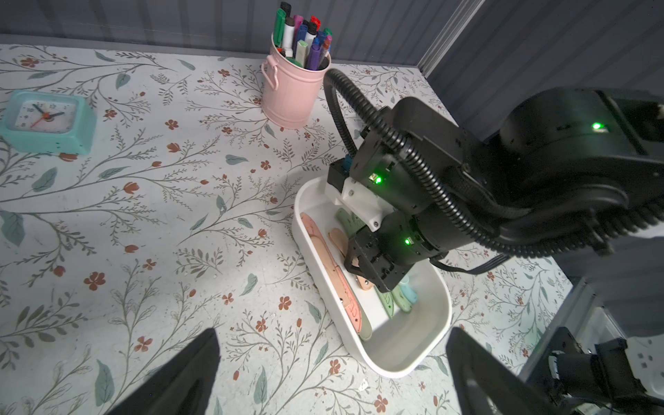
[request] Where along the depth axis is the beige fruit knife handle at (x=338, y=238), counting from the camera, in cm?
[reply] It's about 36.3 cm away.
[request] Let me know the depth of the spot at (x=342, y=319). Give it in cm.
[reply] Roughly 25.8 cm from the viewpoint.
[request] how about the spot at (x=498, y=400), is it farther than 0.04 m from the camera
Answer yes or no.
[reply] yes
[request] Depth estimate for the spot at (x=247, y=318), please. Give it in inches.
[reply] 10.8 in from the camera.
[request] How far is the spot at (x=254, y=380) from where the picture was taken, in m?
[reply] Around 0.253 m.
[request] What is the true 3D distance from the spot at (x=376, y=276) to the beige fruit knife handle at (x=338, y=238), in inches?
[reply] I get 4.6 in.
